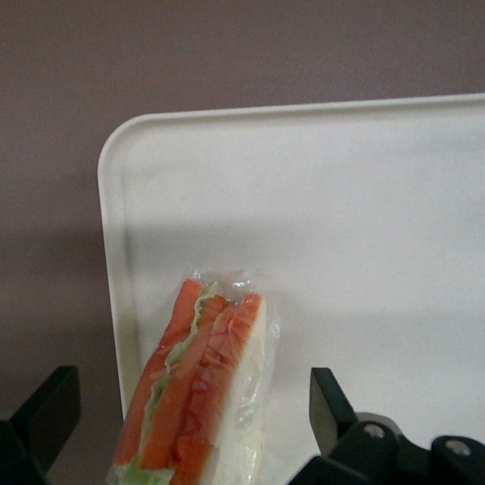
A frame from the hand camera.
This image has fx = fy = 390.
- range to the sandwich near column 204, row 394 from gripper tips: 0.009 meters.
